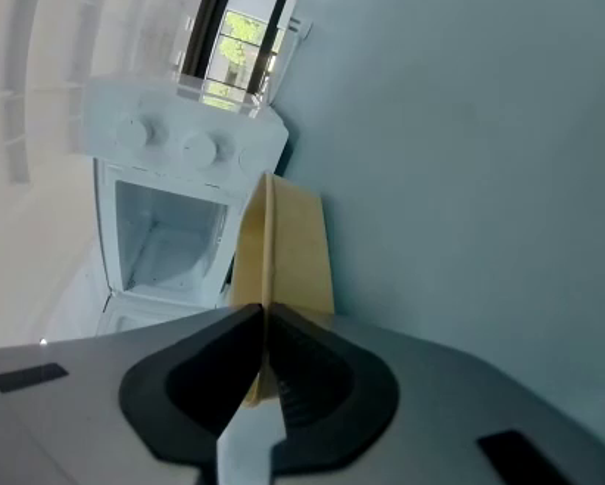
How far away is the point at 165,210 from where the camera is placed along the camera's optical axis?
55.2cm

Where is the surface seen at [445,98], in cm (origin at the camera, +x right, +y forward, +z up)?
(7.3, 8.6, 6.5)

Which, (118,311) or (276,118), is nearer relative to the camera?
(276,118)

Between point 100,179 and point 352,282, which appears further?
point 100,179

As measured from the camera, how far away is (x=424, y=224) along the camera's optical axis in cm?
9.8

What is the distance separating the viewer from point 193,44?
0.455 metres

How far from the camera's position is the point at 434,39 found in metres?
0.086

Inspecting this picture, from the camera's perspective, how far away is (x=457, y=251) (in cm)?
8.2

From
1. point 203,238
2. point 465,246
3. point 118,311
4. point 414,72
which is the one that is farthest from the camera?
point 203,238

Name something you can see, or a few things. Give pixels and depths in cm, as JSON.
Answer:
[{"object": "yellow container", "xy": [292, 241], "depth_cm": 13.5}]

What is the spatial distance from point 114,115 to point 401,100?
0.267 metres

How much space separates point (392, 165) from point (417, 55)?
0.071 meters

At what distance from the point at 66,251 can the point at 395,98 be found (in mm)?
3227

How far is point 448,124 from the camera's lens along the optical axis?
87 mm

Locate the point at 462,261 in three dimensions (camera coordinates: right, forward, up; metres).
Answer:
(0.062, 0.080, -0.009)

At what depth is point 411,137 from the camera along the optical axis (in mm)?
107

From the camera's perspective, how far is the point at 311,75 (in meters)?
0.240

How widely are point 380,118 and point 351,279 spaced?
103 millimetres
